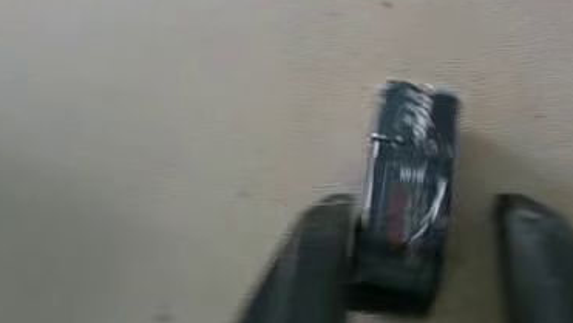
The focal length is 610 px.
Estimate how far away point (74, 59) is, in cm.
13.6
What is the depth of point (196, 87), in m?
0.132
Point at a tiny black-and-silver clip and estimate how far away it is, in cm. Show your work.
Pixel: (410, 153)
Endpoints: (388, 313), (425, 87)
Apparent span = sqrt((425 - 388)^2 + (313 - 87)^2) = 229 px
Physical span: about 4.1 cm
Depth = focal length * physical span / apparent span = 610 * 4.1 / 229 = 10.9 cm
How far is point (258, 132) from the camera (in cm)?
12.9
